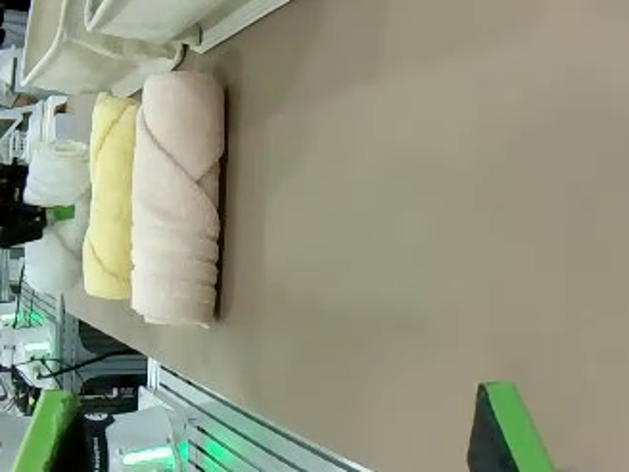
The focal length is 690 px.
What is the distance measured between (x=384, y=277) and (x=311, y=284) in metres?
0.080

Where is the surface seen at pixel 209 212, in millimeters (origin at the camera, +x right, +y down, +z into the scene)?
(-86, -20, 571)

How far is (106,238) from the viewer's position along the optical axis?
703mm

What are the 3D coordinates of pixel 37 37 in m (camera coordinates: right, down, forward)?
(-0.377, -0.271, 0.873)

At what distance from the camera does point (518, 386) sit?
1.000ft

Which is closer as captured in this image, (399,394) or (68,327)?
(399,394)

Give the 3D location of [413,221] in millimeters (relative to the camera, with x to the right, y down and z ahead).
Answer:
(54, -8, 377)

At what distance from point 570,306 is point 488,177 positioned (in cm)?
7.8

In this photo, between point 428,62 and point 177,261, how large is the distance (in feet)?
0.927

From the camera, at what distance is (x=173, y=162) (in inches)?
22.05

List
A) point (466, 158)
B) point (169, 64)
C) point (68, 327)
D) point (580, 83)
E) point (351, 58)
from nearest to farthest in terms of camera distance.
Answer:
point (580, 83) < point (466, 158) < point (351, 58) < point (169, 64) < point (68, 327)

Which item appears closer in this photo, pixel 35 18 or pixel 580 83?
pixel 580 83

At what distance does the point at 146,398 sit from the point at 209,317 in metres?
0.653

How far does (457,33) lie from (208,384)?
384mm

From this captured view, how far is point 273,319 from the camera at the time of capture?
1.665 feet

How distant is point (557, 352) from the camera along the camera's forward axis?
288 mm

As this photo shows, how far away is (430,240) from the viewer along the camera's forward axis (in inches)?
14.34

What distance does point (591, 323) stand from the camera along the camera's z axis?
274mm

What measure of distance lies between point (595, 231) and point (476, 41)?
12.1cm

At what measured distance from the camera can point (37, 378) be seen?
206.7 centimetres

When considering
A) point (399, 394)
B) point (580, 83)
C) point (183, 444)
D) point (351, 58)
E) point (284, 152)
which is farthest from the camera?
point (183, 444)

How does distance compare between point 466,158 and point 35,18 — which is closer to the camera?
point 466,158

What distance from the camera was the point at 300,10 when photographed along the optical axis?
0.493 meters
